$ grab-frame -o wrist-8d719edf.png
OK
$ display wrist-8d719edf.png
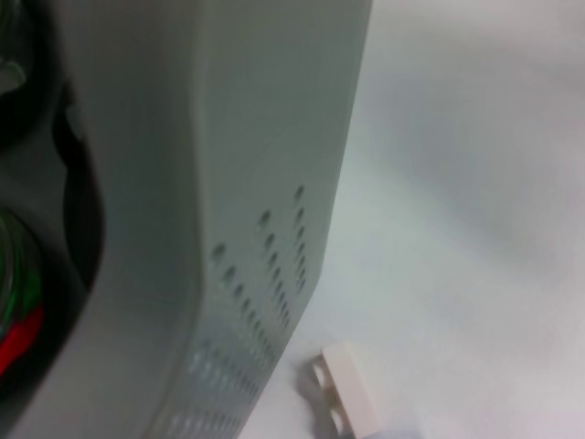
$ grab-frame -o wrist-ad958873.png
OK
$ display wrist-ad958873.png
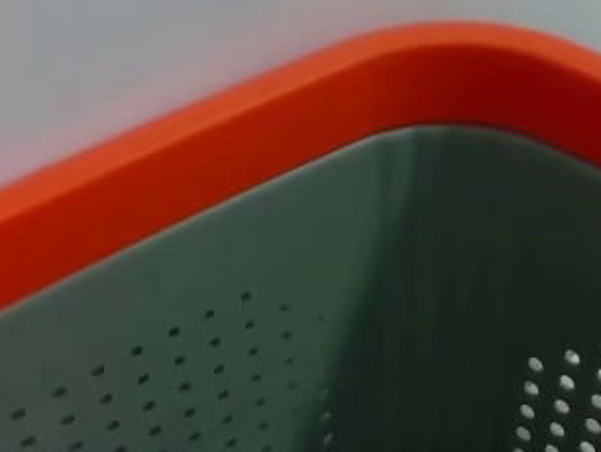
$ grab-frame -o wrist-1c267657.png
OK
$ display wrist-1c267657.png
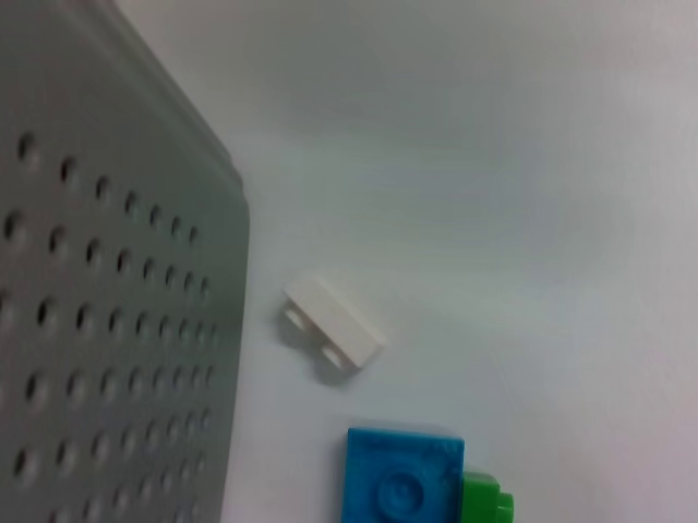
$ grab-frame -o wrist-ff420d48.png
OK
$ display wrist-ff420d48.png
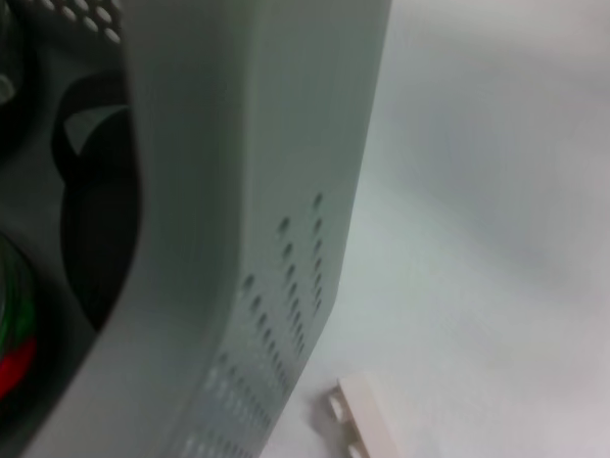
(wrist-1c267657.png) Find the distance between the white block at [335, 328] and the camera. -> Close to 183 mm.
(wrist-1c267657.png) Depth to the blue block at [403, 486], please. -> Approximately 182 mm.
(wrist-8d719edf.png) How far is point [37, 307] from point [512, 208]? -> Straight line: 175 mm.
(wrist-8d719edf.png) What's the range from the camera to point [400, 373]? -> Somewhere near 199 mm.
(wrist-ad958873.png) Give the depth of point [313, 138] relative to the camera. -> About 280 mm from the camera.
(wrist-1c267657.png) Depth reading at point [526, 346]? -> Looks like 189 mm.
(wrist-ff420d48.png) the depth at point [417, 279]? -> That's 220 mm.
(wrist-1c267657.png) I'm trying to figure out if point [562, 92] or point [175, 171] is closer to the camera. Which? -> Point [175, 171], by the look of it.
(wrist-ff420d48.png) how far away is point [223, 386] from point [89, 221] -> roughly 67 mm
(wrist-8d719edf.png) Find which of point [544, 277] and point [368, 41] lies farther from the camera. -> Point [368, 41].
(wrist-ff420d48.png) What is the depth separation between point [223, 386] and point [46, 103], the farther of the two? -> 137 mm more distance.
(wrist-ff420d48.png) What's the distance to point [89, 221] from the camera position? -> That's 153 mm.
